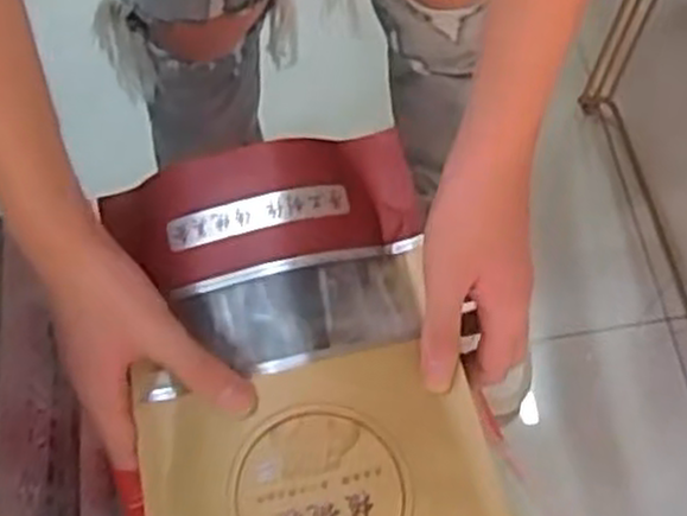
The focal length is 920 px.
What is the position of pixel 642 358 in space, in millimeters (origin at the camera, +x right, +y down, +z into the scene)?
(371, 125, 1124)

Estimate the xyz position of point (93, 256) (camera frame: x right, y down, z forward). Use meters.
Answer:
(-0.126, 0.000, 0.467)

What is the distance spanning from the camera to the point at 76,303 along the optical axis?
472 millimetres

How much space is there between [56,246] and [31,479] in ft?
1.143

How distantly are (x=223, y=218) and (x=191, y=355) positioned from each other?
7.7 centimetres

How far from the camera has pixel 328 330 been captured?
501 millimetres

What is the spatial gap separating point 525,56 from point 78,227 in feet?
0.774

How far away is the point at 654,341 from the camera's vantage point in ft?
3.700

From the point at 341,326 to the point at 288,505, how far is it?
9.9 cm

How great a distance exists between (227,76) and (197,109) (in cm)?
4.1

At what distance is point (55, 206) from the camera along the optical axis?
17.89 inches

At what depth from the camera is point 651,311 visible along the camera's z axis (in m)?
1.140

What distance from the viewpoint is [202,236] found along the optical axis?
1.654ft

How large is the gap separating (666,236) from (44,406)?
2.586 ft

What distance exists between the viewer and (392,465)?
487 millimetres

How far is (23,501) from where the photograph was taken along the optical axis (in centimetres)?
71.5

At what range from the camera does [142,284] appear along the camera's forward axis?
1.577 ft

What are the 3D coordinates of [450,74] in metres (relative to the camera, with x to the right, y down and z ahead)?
(0.098, -0.168, 0.838)
